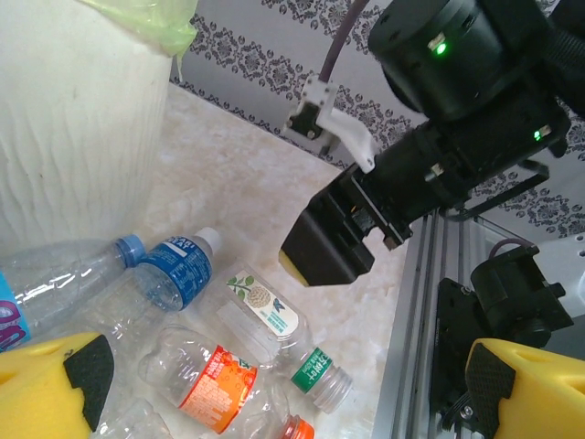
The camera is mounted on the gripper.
the bottle at x=234, y=398 height off gripper centerline, wrist view (millimetres): down: 174
required lateral move for the bottle at x=234, y=398: left
the pink-and-blue label at x=15, y=333 side relative to gripper (left/right): left
the bottle at x=234, y=398 depth along approach from the fingertips (millimetres): 121
the pink-and-blue label at x=15, y=333 ahead of fingertips along the tool axis (millimetres): 134
